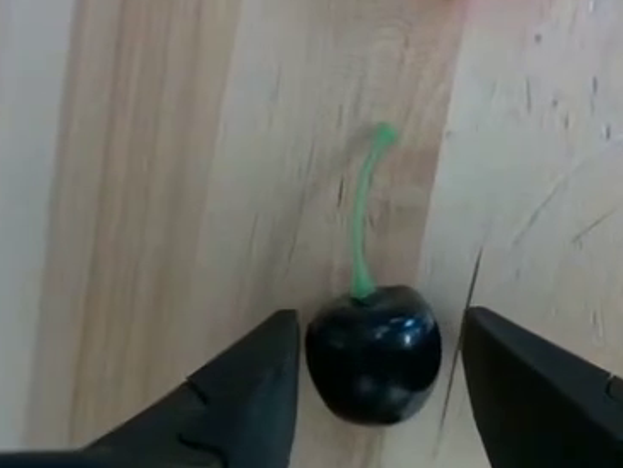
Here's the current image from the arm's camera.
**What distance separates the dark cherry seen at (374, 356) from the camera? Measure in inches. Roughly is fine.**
About 4 in.

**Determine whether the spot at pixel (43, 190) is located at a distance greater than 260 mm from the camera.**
No.

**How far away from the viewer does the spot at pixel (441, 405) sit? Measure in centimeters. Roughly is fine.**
About 11 cm.

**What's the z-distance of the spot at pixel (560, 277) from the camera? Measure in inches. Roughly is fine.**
About 4 in.

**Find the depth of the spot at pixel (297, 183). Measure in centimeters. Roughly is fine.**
About 11 cm.

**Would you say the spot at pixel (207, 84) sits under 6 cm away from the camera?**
No.

